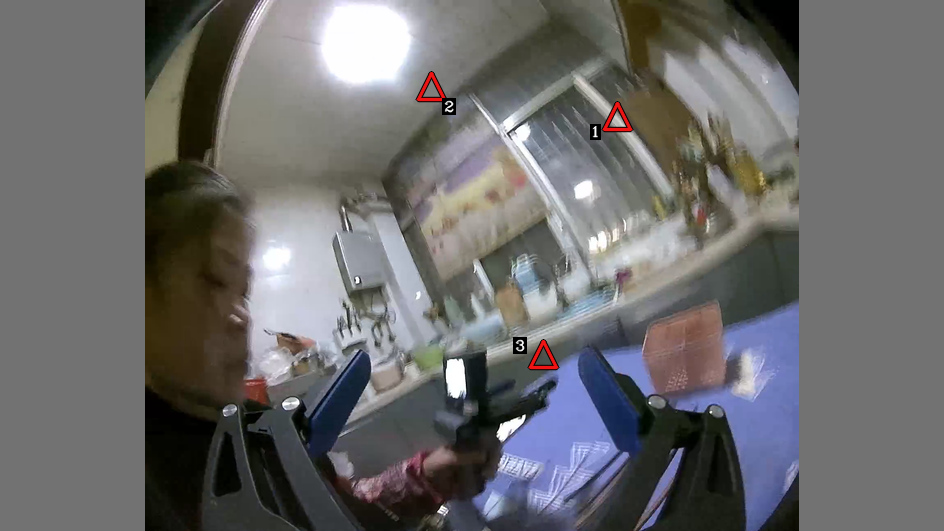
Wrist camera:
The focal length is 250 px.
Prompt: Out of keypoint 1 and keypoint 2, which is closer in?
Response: Keypoint 1.

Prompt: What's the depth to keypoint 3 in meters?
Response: 1.027 meters.

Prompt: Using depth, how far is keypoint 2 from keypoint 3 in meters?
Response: 2.228 meters.

